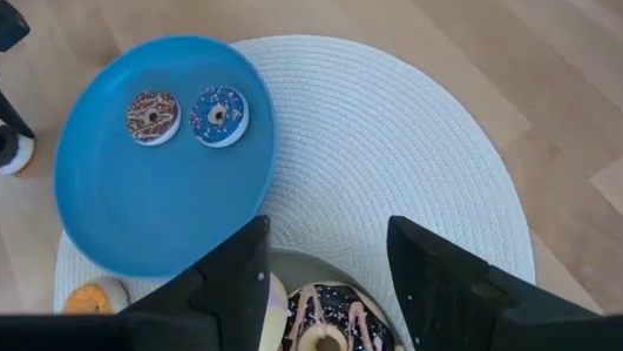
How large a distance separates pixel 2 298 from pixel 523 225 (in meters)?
0.44

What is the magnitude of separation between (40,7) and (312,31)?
329 mm

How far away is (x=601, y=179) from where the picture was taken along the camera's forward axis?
0.25 m

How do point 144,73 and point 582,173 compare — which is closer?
point 582,173

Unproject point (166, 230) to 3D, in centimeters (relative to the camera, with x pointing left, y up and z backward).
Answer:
(11.7, -4.4, -30.1)

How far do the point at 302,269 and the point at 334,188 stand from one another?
6.5 cm

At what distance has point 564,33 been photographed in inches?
10.96

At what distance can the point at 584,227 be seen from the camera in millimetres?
247

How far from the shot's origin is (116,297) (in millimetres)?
294

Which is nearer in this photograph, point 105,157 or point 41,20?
point 105,157

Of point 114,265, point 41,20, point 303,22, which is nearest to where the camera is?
point 114,265

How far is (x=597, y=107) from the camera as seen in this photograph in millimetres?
262

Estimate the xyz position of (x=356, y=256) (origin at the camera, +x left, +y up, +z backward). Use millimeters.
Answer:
(-32, -58, -274)

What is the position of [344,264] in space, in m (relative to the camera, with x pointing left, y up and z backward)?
(-0.024, -0.064, -0.275)

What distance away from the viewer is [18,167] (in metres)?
0.36

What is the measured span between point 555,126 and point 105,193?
35.9 cm

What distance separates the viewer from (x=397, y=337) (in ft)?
0.76

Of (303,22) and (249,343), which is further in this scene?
(303,22)

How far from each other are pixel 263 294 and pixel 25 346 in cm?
6.0

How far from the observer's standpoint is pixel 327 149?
0.30 meters

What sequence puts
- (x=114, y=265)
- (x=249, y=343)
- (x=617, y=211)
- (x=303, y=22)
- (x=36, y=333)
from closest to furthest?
(x=36, y=333) → (x=249, y=343) → (x=617, y=211) → (x=114, y=265) → (x=303, y=22)

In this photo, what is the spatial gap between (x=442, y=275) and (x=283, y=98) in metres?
0.26

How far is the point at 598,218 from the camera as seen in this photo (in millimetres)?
247
